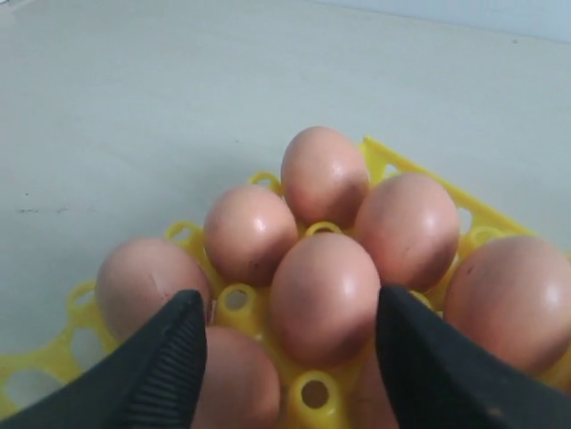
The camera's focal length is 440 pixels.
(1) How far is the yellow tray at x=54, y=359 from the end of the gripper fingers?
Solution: 13.5 cm
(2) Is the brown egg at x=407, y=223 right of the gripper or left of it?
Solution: right
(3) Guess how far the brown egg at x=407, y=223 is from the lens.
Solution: 16.8 cm
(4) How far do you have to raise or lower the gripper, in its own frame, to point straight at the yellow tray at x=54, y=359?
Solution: 6.3 cm down
